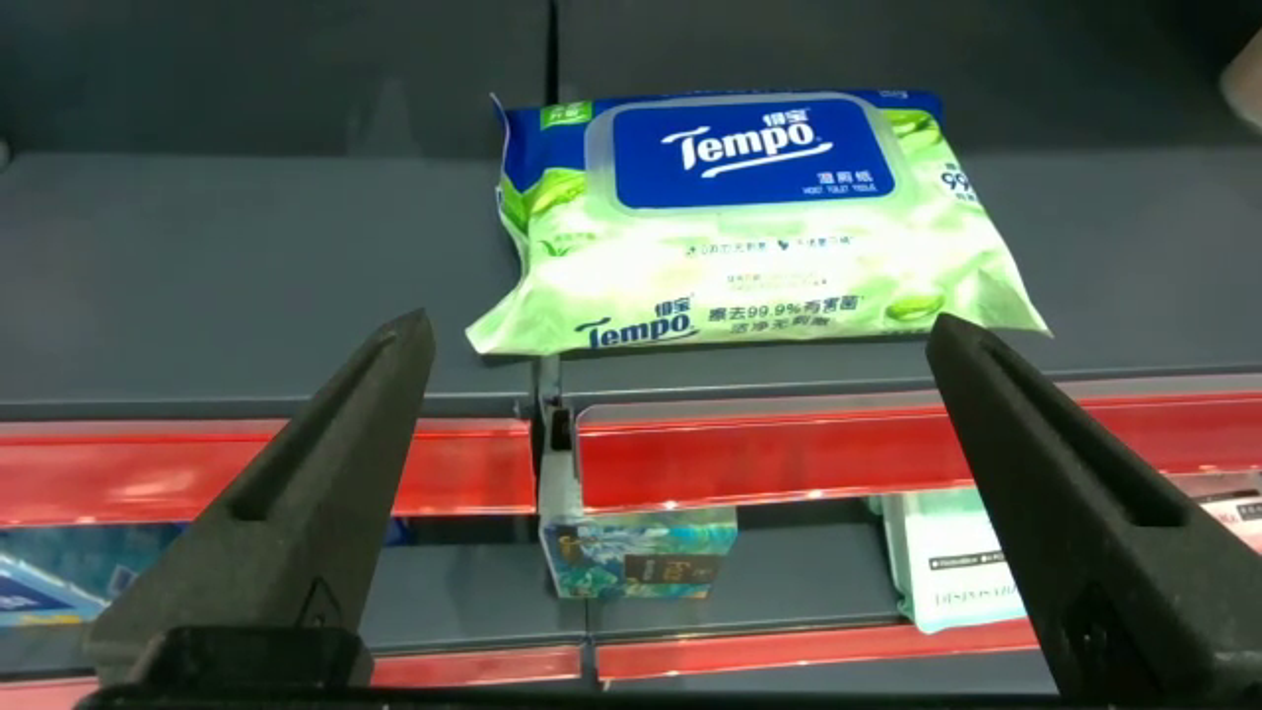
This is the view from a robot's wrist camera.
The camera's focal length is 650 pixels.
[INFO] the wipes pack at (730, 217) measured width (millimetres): 99
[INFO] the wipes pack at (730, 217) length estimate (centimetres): 16.7
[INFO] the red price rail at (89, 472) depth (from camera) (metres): 0.227
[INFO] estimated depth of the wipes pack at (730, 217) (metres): 0.218
